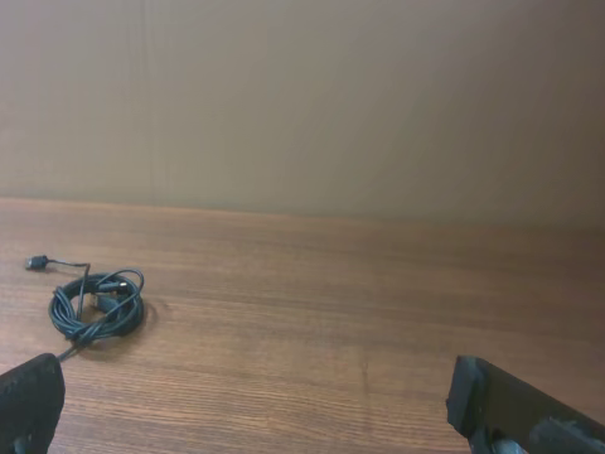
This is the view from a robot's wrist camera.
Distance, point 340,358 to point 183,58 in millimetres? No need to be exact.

Roughly 438 millimeters in a straight line.

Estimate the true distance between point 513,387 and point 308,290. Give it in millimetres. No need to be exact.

~376 millimeters

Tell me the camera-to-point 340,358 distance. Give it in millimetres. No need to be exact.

Roughly 362 millimeters from the viewpoint.

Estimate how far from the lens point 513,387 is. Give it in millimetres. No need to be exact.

It's 79 millimeters away.

